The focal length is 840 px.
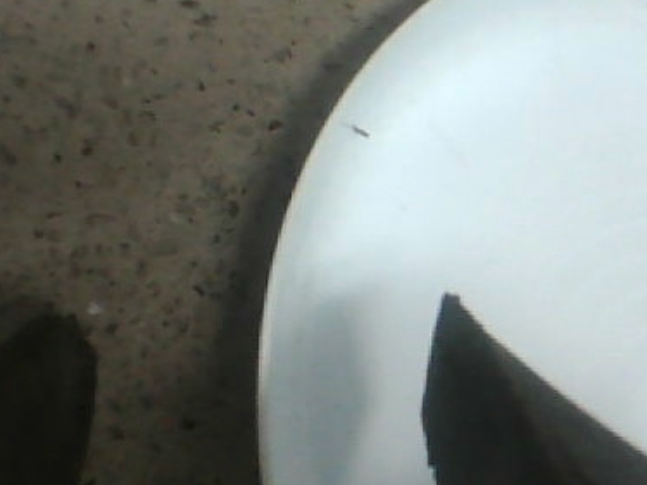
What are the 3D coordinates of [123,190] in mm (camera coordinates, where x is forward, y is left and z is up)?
(144, 35, 9)

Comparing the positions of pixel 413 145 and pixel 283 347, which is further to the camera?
pixel 413 145

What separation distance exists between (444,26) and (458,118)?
1.8cm

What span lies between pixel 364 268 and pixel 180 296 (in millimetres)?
33

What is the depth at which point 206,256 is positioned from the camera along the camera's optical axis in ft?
0.483

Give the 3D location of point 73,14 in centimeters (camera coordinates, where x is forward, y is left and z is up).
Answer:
(14.6, 4.5, 4.1)

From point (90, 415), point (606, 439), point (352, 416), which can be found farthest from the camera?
point (352, 416)

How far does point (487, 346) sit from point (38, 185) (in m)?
0.078

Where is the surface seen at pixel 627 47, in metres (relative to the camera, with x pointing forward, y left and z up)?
(0.181, -0.064, 0.041)

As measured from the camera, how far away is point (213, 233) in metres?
0.148

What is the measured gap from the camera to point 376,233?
153 millimetres

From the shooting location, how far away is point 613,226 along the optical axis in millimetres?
175

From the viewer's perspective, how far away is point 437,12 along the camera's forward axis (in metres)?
0.154

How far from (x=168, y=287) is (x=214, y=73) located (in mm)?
41

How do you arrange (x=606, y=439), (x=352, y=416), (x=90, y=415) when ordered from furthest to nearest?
1. (x=352, y=416)
2. (x=90, y=415)
3. (x=606, y=439)

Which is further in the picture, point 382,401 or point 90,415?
point 382,401

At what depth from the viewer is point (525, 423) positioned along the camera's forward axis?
0.095 m

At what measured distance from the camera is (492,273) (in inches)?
6.42

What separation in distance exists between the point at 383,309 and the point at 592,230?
0.050m

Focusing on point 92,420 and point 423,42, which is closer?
point 92,420

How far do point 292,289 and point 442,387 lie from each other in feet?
0.094

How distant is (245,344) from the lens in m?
0.147

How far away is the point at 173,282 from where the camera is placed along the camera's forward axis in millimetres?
145
